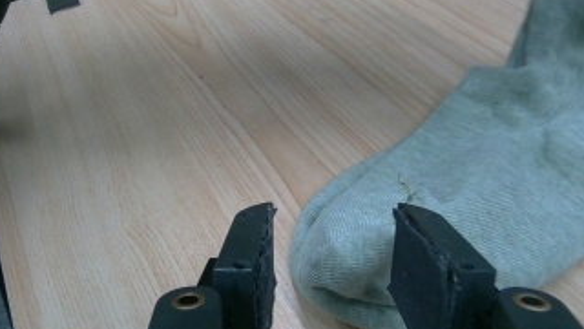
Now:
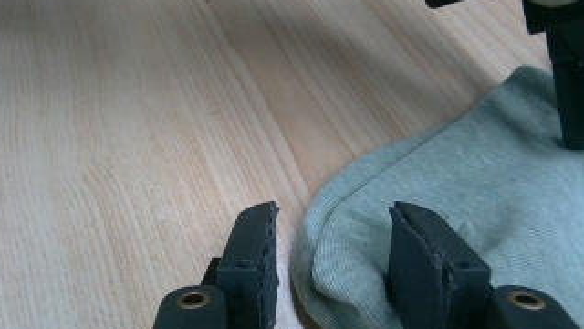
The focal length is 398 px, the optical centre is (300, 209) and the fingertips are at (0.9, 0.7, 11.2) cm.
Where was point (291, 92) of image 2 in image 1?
[277, 135]
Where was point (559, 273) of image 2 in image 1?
[510, 229]
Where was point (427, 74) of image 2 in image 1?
[387, 96]
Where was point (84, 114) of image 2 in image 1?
[121, 185]
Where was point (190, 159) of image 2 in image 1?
[206, 204]
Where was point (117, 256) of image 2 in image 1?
[163, 287]
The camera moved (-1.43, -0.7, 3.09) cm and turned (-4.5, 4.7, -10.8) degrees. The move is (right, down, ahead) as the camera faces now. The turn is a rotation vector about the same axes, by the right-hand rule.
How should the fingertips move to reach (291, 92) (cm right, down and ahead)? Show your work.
Same point in image 1: (277, 135)
Lens distortion: small
Without the rotation = (277, 135) rotated by (4.5, -4.7, 10.8) degrees = (261, 95)
Disparity in x = 261 - 291 = -30 px
Pixels from centre = 261 - 300 = -39 px
Depth = (focal length · move right - pixels from centre · move ahead) / disparity = (398 · (-1.43) - (-39) · 3.09) / (-30) = (-569.14 - (-120.51)) / (-30) = -448.63 / (-30) = 15.0 cm
Right of the camera = (x - centre x) · depth / focal length = (291 - 300) · 15.0 / 398 = -0.3 cm
Down from the camera = (y - centre y) · depth / focal length = (92 - 209) · 15.0 / 398 = -4.4 cm
From the fingertips = (right, down, depth) - fingertips = (-0.3, -4.4, 15.0) - (0.9, 0.7, 11.2) = (-1.2, -5.1, 3.8) cm
Is that point where the fingertips would close? no
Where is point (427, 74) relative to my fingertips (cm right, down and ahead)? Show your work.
Same point in image 1: (387, 96)
Lens distortion: small
Without the rotation = (387, 96) rotated by (4.5, -4.7, 10.8) degrees = (378, 79)
Disparity in x = 378 - 427 = -49 px
Pixels from centre = 378 - 300 = 78 px
Depth = (focal length · move right - pixels from centre · move ahead) / disparity = (398 · (-1.43) - 78 · 3.09) / (-49) = (-569.14 - 241.02) / (-49) = -810.16 / (-49) = 16.5 cm
Right of the camera = (x - centre x) · depth / focal length = (427 - 300) · 16.5 / 398 = 5.3 cm
Down from the camera = (y - centre y) · depth / focal length = (74 - 209) · 16.5 / 398 = -5.6 cm
From the fingertips = (right, down, depth) - fingertips = (5.3, -5.6, 16.5) - (0.9, 0.7, 11.2) = (4.4, -6.3, 5.3) cm
Is that point where the fingertips would close? no
